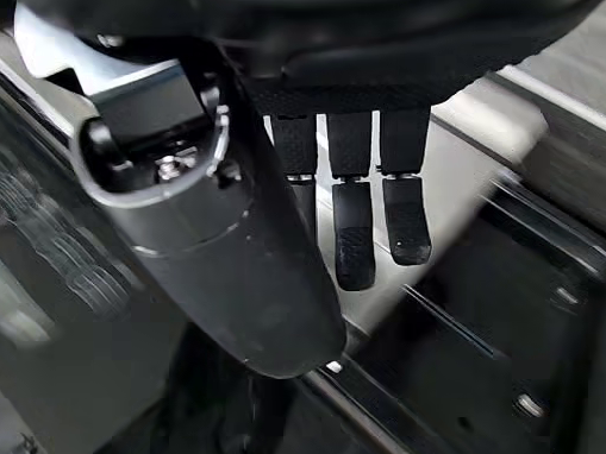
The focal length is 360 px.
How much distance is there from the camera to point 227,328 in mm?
74

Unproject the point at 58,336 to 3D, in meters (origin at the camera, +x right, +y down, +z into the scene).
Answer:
(-0.093, 0.042, 0.141)

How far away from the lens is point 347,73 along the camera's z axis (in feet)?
0.181

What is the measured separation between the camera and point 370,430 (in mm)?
137

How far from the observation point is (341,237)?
0.145 meters

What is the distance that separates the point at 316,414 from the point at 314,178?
0.094 meters

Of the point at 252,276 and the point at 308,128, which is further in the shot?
the point at 308,128

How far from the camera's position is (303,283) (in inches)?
2.93

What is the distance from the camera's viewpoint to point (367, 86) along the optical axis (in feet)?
0.247

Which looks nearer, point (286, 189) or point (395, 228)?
point (286, 189)

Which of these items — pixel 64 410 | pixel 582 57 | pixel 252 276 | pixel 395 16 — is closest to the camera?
pixel 395 16

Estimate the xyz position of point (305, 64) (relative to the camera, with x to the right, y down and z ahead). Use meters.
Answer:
(0.000, -0.024, 0.053)

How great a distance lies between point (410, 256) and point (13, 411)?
0.155 m

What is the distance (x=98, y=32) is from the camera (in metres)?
0.048

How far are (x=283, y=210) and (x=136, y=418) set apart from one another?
0.108m

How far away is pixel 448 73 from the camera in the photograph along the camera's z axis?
56 mm

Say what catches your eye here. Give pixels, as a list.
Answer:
- silver panel (464, 161)

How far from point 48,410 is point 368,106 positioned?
14.2 cm
